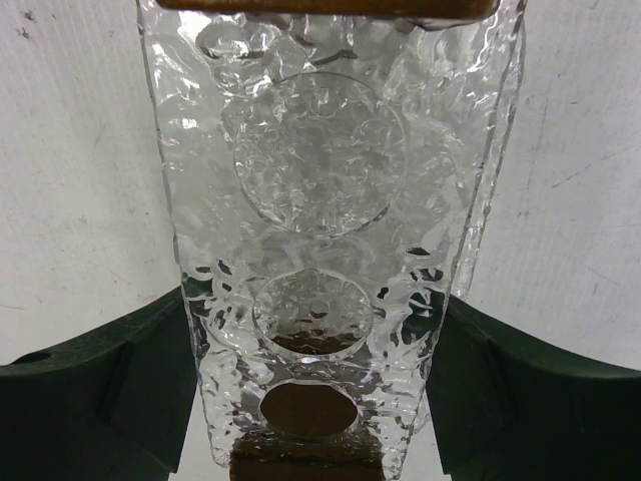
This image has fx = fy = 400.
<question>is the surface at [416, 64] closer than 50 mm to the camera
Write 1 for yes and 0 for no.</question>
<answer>0</answer>
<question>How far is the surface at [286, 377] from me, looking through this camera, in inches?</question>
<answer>4.8 in or so.</answer>
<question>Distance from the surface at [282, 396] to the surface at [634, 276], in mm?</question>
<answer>It comes to 176 mm.</answer>
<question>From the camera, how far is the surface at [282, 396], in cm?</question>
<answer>Close to 12.9 cm.</answer>
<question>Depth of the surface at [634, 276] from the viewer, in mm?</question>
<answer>Maybe 186 mm.</answer>
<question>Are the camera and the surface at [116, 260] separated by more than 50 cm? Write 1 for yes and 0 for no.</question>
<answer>0</answer>
